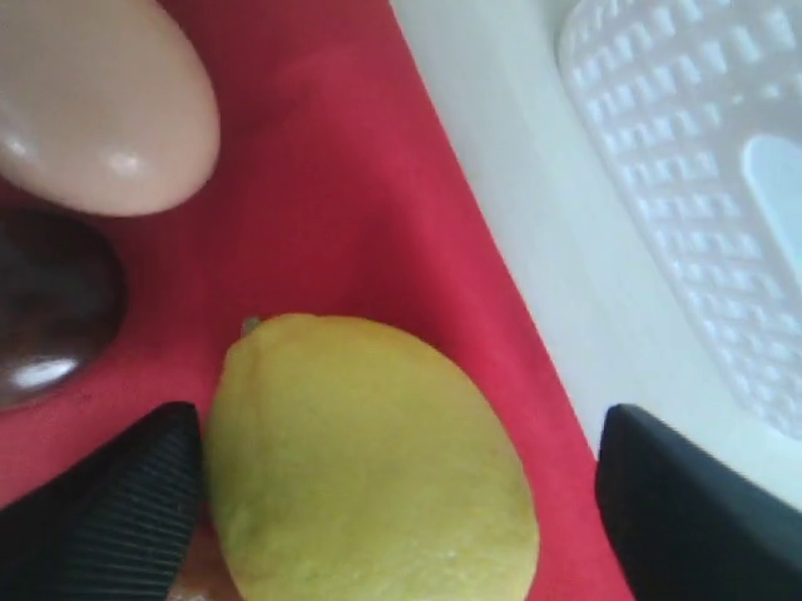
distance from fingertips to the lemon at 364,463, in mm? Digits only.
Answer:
23
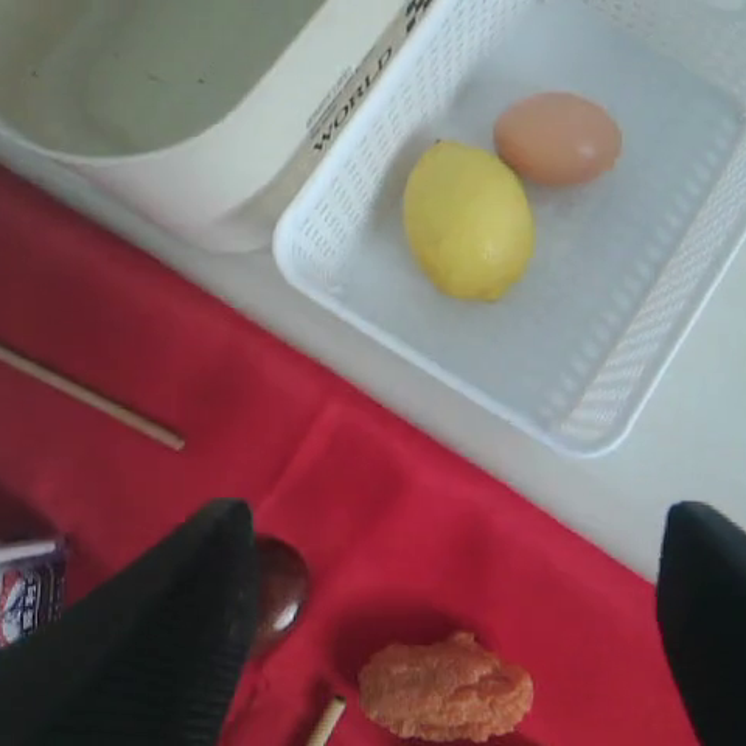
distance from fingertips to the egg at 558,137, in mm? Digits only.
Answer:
252
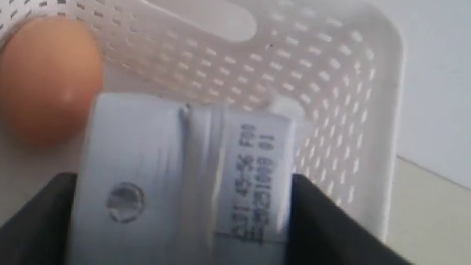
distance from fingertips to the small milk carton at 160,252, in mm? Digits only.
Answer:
30
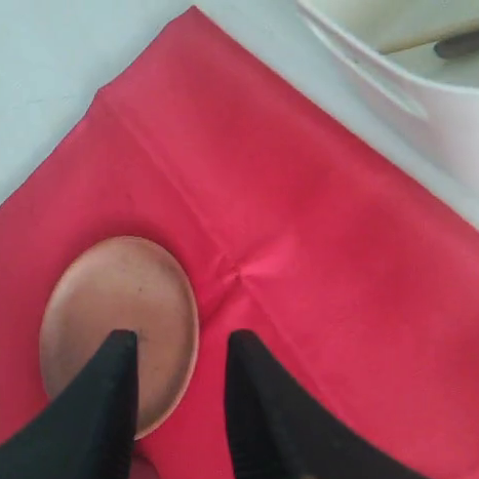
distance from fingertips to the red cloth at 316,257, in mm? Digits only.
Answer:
218
